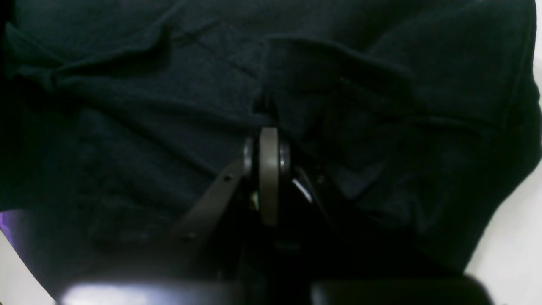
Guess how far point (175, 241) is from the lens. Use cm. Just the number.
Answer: 5.5
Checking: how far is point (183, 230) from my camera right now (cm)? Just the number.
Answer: 5.9
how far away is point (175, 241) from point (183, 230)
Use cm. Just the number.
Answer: 0.5
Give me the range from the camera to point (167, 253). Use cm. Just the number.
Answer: 5.1
